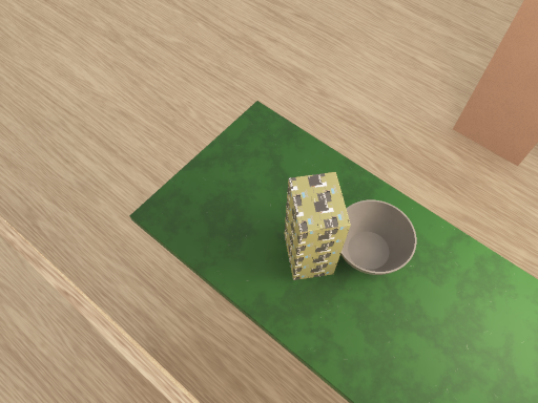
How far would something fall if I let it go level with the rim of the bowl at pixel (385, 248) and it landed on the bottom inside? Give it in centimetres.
8.4
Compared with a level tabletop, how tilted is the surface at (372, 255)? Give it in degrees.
0
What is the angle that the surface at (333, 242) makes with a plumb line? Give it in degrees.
0
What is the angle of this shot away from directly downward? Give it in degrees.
30
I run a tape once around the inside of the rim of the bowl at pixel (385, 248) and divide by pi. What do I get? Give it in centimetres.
17.7
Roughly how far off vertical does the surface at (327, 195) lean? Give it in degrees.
90
